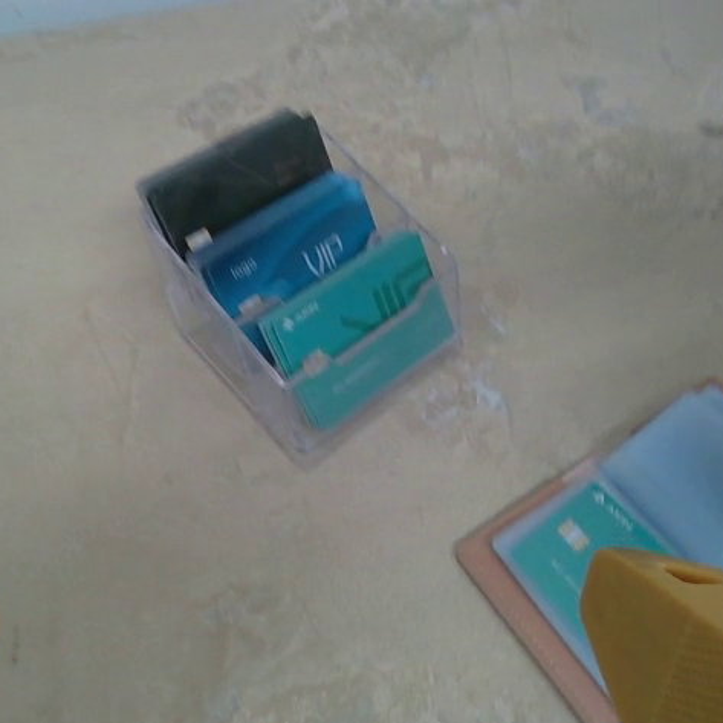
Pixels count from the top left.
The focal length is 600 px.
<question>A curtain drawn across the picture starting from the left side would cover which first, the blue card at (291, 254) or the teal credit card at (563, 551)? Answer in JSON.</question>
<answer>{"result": "the blue card"}</answer>
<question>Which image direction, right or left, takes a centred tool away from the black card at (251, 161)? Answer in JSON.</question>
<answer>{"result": "right"}</answer>
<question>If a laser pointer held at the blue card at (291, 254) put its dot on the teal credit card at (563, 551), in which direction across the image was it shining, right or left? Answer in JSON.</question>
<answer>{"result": "right"}</answer>
